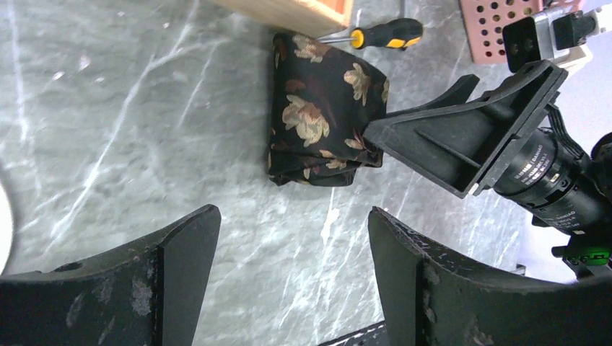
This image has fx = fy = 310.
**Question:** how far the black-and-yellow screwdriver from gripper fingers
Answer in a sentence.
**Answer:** The gap from the gripper tips to the black-and-yellow screwdriver is around 21.4 centimetres.

